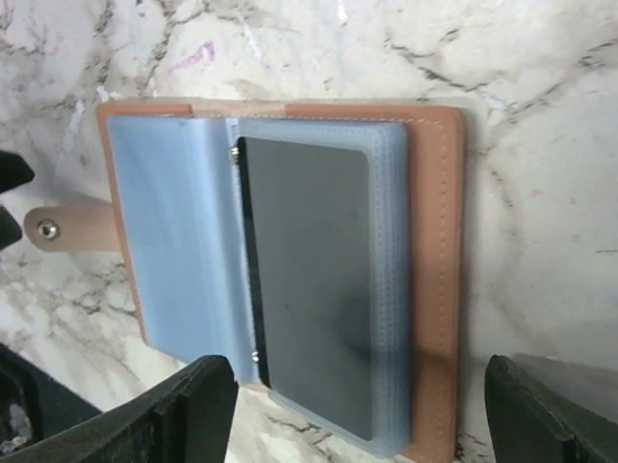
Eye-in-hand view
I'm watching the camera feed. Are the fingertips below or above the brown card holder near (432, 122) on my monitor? below
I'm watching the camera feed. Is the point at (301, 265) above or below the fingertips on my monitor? above
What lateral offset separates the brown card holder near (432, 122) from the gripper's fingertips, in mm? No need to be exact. 19 to the right
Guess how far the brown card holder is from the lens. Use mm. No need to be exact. 135
